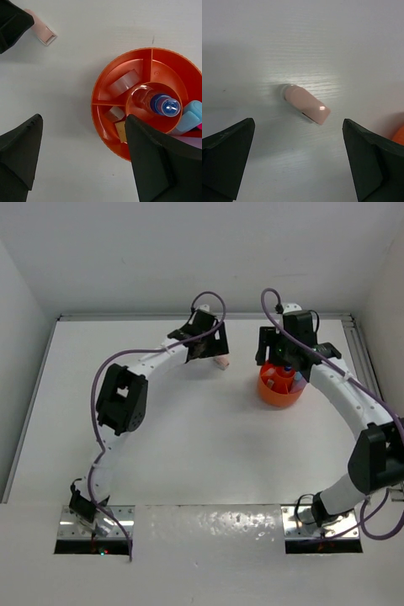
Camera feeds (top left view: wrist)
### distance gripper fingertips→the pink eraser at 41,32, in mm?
221 mm

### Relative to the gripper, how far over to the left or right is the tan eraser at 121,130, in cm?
5.6 cm right

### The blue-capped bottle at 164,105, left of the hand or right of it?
right

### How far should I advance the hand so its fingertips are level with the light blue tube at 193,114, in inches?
1.0 in

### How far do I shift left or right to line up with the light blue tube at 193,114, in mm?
113 mm right

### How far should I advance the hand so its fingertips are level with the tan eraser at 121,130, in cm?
6.1 cm

